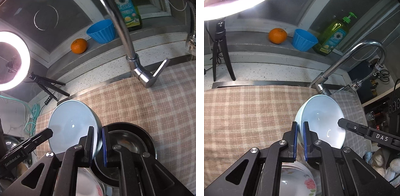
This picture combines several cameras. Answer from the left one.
> Find the depth of the surface at 72,126.
0.16 metres
> Which one is farther, camera-wise: the metal pot @ 129,140 or the surface at 136,33?
the surface at 136,33
> What distance is the surface at 110,147 from the camera at?
0.08 metres
> Tell me the distance between the camera and the surface at 19,128.
0.50 metres
> What depth does the camera see the surface at 39,97 at?
0.57 metres
> Assess if the surface at 22,86 is at a larger distance from the camera than the surface at 144,129. Answer yes or no.
yes
> Using depth, how far is the surface at 110,147 from the metal pot @ 129,140?
0.10 metres
